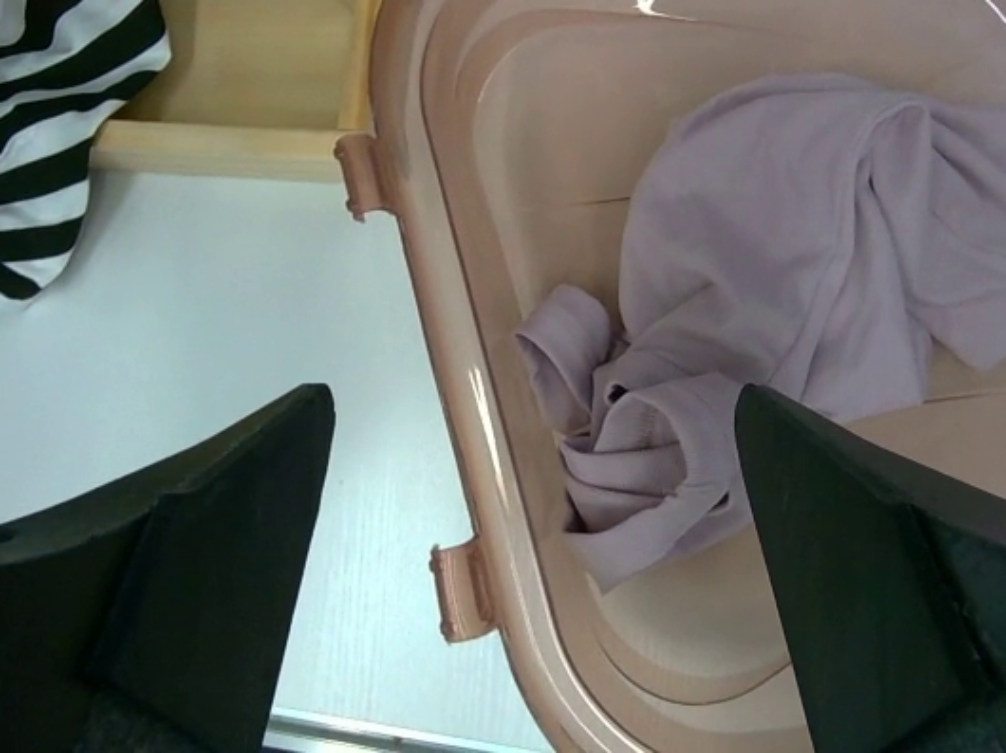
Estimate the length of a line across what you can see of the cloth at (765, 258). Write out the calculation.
Actual size ≈ 16.3 cm
Endpoints: (678, 124), (866, 414)
Size in the image = √((866 − 678)² + (414 − 124)²) = 346 px
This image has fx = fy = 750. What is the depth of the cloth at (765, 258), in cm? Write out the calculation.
Depth = focal length × actual size / size in the image = 750 × 16.3 / 346 = 35.3 cm
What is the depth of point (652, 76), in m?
0.408
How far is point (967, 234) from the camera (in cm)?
34.6
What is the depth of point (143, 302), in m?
0.452
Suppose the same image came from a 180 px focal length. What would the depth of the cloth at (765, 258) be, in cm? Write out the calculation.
Depth = focal length × actual size / size in the image = 180 × 16.3 / 346 = 8.5 cm
